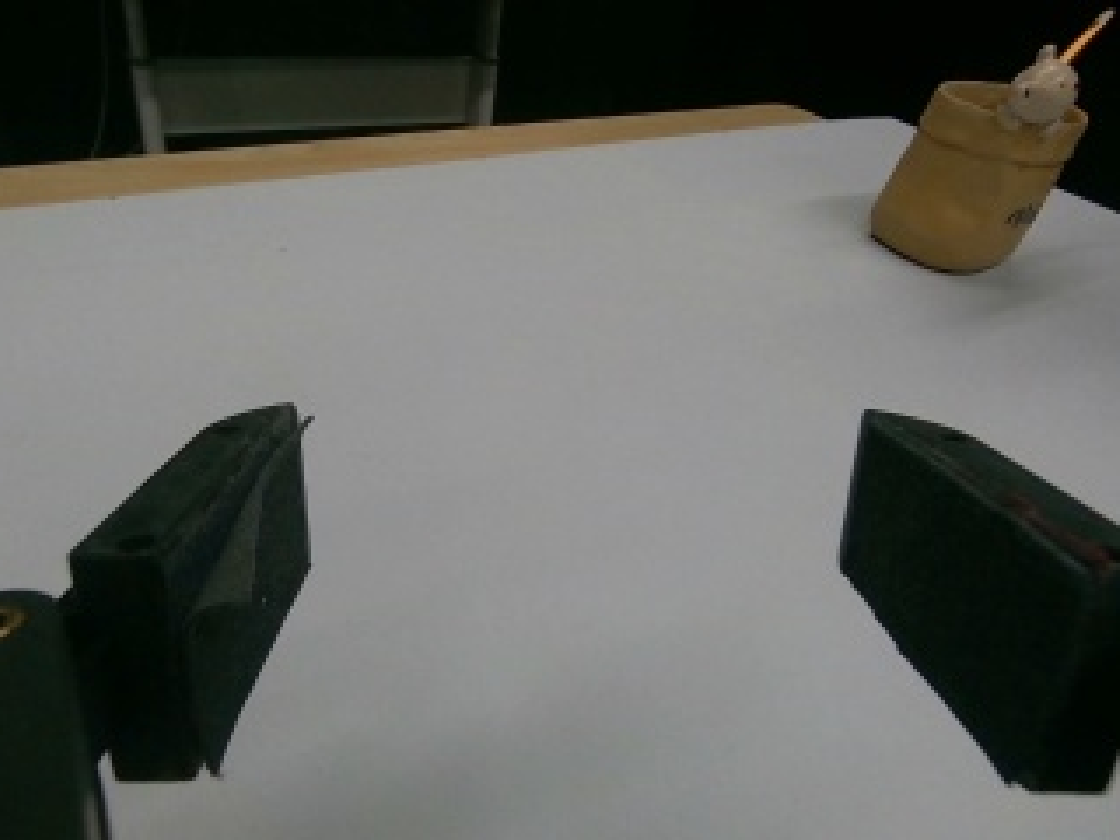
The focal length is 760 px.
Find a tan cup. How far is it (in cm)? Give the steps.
Location: (978, 169)
Opposite edges: (913, 140), (1036, 206)
Size in pixels = √((1036 - 913)² + (206 - 140)²) = 140 px
Physical size ≈ 6.9 cm
Depth = focal length × physical size / size in pixels = 760 × 6.9 / 140 = 37.5 cm
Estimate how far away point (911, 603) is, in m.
0.088
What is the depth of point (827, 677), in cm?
19.8
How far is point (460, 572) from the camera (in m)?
0.211
